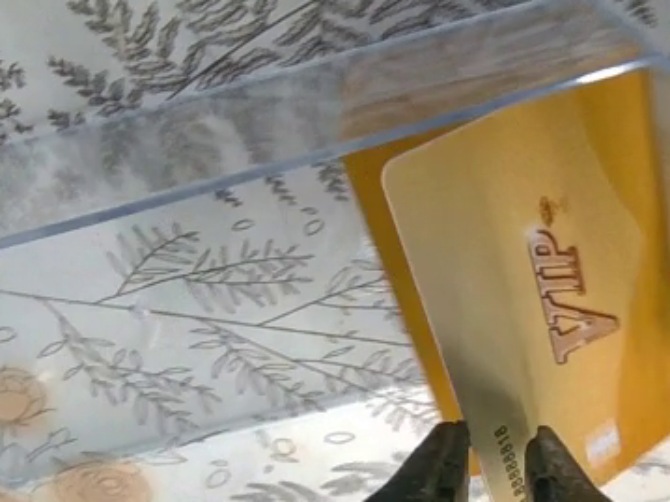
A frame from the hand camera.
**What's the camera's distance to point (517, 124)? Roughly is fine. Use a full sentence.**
The depth of point (517, 124) is 13cm.

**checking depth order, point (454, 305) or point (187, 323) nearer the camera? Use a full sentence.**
In the depth comparison of point (454, 305) and point (187, 323), the closer one is point (454, 305).

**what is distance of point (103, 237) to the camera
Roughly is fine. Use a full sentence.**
By my estimate, point (103, 237) is 21cm from the camera.

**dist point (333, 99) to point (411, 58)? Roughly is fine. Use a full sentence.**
The 3D distance between point (333, 99) and point (411, 58) comes to 2cm.

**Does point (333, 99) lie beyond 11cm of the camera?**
yes

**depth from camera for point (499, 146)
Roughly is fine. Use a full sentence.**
Point (499, 146) sits 14cm from the camera.

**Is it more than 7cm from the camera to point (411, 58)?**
yes

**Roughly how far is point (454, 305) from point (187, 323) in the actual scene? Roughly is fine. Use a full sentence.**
The estimated distance from point (187, 323) to point (454, 305) is 10cm.

